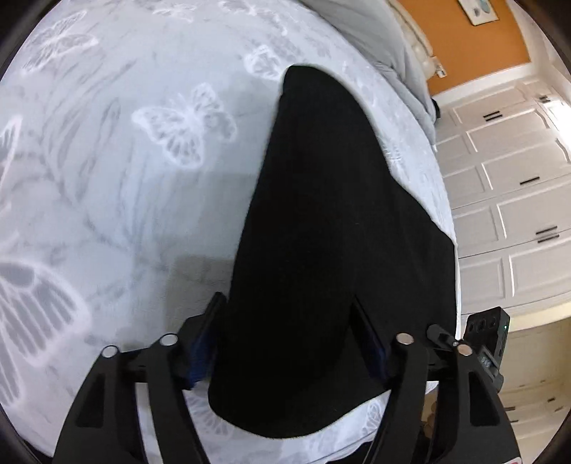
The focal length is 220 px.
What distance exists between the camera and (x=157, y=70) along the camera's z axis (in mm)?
112

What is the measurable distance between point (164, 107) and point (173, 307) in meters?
0.129

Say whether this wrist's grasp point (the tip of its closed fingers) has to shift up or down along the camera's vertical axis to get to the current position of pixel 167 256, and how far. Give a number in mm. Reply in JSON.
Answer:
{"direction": "up", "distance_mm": 26}

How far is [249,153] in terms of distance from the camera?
0.511 ft

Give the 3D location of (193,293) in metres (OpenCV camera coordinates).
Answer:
(-0.051, 0.029, 0.111)

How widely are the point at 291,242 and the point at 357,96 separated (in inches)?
15.80

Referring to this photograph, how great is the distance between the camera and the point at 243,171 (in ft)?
0.490

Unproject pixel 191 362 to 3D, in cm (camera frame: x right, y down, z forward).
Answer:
(-3.3, 4.2, 6.3)

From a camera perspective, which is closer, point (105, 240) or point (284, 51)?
point (105, 240)

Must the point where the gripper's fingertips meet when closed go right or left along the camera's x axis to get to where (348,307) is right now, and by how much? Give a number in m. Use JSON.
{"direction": "right", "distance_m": 0.033}

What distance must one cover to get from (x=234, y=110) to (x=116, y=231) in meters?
0.127

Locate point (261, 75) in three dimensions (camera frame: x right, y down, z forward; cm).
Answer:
(-2.7, -17.5, 18.7)

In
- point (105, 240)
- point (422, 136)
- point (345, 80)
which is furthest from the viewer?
point (422, 136)

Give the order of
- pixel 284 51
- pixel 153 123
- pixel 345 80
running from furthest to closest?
pixel 345 80 → pixel 284 51 → pixel 153 123

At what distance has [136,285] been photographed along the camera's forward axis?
0.092 meters

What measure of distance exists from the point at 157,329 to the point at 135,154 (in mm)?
98

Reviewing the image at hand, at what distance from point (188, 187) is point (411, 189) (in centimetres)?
44.8

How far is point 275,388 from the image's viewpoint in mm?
101

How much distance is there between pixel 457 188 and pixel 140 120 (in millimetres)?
2047

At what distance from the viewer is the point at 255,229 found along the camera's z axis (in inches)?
4.85

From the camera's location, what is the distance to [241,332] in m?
0.102

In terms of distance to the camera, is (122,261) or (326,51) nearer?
(122,261)

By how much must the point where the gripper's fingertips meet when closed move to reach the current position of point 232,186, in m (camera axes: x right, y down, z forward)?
(-0.036, -0.070, 0.010)

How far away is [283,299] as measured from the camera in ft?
0.350

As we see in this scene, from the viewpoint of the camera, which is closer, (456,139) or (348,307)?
(348,307)

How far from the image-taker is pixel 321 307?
4.25 inches

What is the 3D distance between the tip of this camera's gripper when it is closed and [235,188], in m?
0.078
